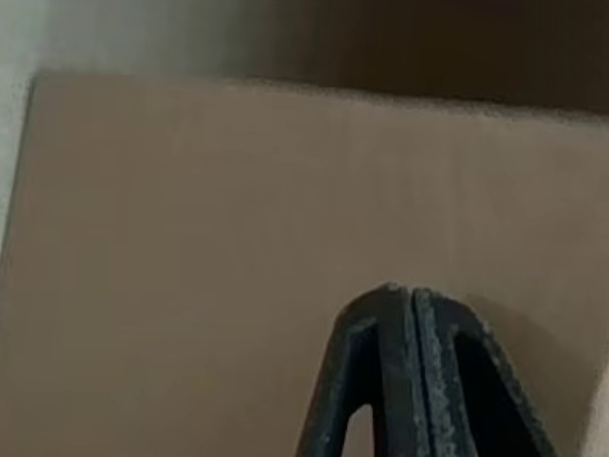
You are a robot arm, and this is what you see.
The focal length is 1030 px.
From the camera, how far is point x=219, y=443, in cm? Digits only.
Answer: 16.9
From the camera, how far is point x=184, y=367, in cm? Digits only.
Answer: 17.7
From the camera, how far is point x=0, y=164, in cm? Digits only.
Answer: 19.7
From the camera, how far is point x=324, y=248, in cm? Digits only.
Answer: 16.4
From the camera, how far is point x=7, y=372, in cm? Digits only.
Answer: 20.0
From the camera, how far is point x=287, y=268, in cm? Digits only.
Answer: 16.7
